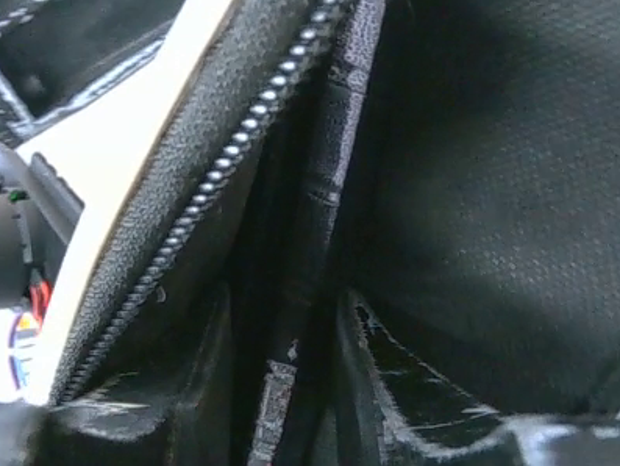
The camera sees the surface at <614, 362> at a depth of eleven centimetres.
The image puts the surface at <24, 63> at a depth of fourteen centimetres.
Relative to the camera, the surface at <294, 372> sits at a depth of fourteen centimetres.
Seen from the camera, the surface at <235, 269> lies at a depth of fourteen centimetres.
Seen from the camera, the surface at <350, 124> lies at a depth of thirteen centimetres.
